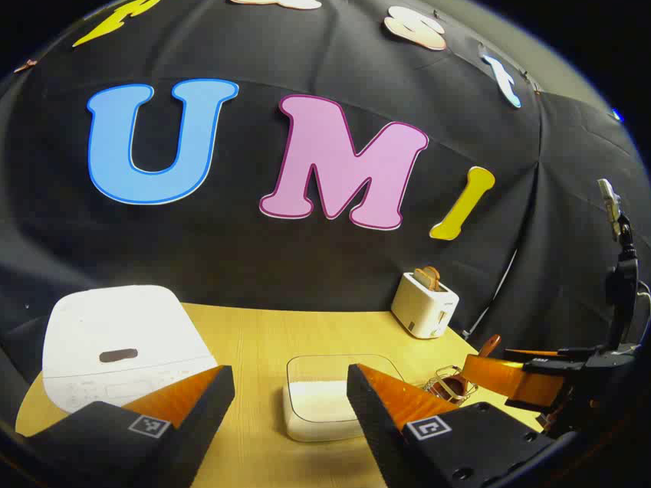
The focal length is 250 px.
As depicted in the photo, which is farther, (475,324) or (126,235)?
(475,324)

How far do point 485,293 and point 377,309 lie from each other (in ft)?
1.39

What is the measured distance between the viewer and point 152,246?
47.2cm

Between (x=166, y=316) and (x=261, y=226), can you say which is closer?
(x=166, y=316)

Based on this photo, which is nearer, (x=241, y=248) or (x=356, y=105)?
(x=356, y=105)

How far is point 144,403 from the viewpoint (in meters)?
0.07

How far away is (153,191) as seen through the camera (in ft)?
1.32

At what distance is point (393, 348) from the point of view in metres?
0.61

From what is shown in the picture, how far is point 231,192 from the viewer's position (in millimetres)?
468

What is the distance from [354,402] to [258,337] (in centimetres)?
50.9

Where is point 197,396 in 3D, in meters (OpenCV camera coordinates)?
(-0.060, 0.085, 0.086)

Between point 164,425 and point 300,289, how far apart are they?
0.62 meters

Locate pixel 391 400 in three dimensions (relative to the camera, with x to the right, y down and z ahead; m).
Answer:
(0.035, 0.083, 0.092)

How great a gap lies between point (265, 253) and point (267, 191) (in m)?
0.18

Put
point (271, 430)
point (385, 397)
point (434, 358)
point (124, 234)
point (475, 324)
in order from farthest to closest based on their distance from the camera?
point (475, 324)
point (434, 358)
point (124, 234)
point (271, 430)
point (385, 397)

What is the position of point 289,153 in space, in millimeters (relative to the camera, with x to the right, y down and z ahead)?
(-67, -206, 457)

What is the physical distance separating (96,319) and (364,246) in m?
0.61

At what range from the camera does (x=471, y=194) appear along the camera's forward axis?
622 millimetres

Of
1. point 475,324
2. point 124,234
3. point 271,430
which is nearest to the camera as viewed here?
point 271,430

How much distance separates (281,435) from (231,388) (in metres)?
0.29

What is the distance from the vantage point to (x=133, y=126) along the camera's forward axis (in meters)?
0.32

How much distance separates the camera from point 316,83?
39.9 centimetres

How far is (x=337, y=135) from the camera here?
0.46 m
